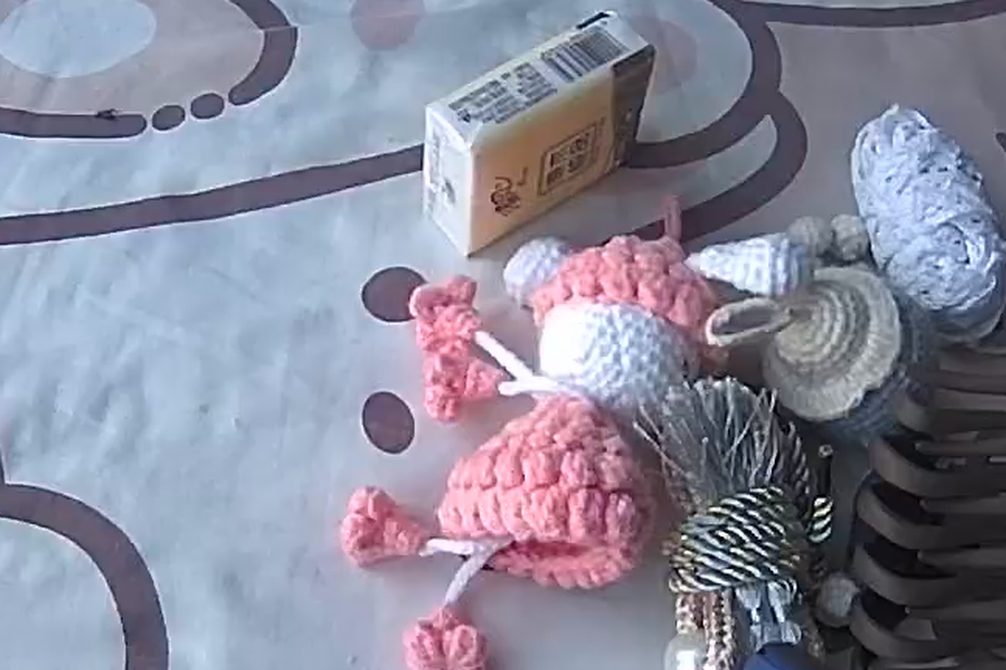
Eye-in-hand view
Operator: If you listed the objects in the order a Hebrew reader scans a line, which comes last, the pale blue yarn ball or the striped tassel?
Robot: the striped tassel
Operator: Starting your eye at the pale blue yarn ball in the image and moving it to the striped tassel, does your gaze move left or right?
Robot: left
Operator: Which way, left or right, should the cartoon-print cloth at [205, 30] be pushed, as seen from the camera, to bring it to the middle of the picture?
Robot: right
